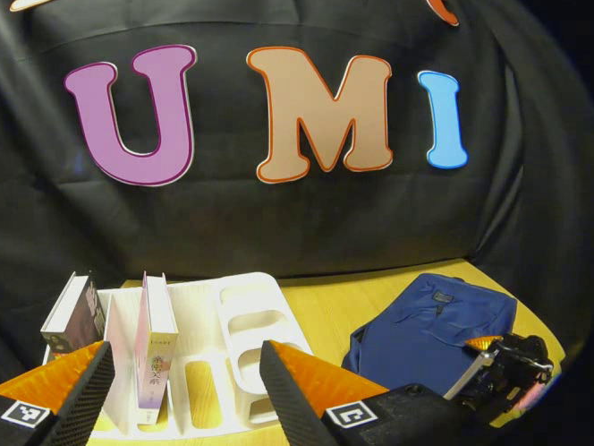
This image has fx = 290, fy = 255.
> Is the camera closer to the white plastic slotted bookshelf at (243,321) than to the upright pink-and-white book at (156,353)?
no
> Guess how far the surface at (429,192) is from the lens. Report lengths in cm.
About 58.1 cm.
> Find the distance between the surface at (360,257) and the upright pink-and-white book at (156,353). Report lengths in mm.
537 mm or so.
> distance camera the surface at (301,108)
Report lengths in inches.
That's 19.5 in.
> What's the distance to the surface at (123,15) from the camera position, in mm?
The camera is 332 mm from the surface at (123,15).
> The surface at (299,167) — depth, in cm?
Close to 55.0 cm.
